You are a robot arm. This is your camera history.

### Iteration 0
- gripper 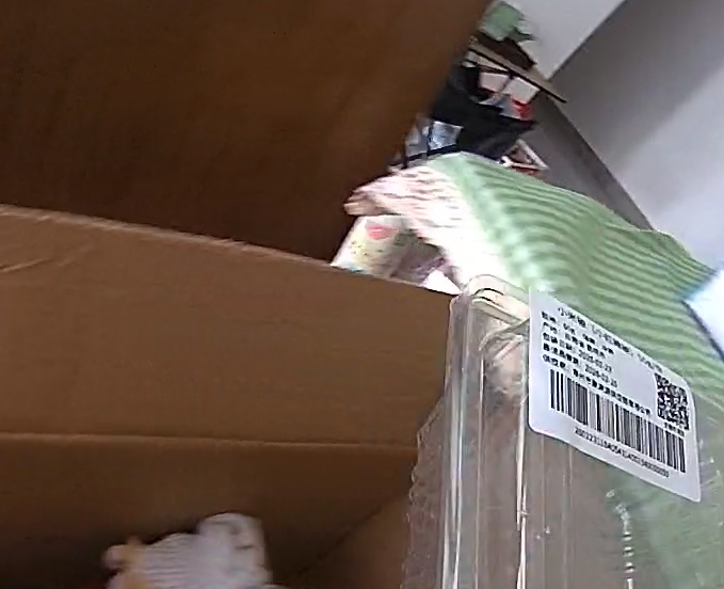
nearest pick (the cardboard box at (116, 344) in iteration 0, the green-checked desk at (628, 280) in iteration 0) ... the cardboard box
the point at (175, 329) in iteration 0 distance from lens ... 244 mm

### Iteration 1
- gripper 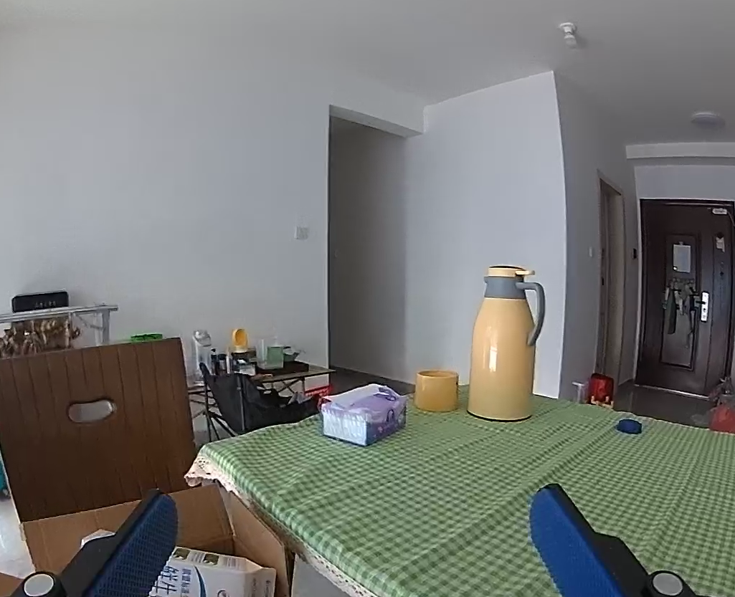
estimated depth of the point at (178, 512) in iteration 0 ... 300 mm
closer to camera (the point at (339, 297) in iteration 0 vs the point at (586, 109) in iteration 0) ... the point at (339, 297) in iteration 0
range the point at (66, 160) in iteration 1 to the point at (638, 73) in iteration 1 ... 3861 mm
